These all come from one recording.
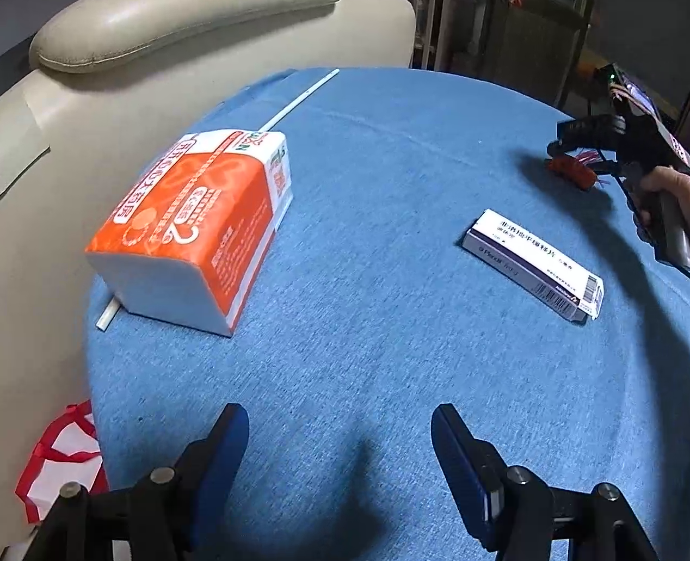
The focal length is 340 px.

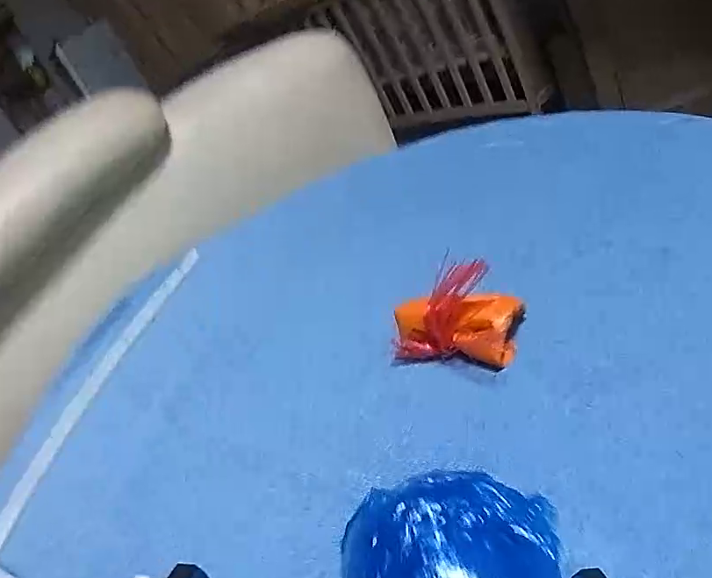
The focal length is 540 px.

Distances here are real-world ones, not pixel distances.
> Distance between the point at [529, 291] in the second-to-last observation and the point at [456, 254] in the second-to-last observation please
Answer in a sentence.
From the point at [529, 291] in the second-to-last observation to the point at [456, 254] in the second-to-last observation it is 6.0 centimetres.
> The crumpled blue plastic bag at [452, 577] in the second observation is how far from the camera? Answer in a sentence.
From the lens, the crumpled blue plastic bag at [452, 577] in the second observation is about 11.5 centimetres away.
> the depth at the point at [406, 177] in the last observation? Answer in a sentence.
The estimated depth of the point at [406, 177] in the last observation from the camera is 52.1 centimetres.
